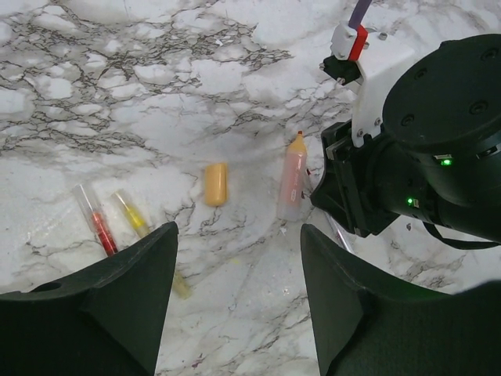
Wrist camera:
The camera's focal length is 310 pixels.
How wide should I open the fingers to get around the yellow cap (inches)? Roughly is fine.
1 inch

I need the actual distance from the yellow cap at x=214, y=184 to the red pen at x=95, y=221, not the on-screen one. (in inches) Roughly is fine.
4 inches

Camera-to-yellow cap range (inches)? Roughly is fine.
12 inches

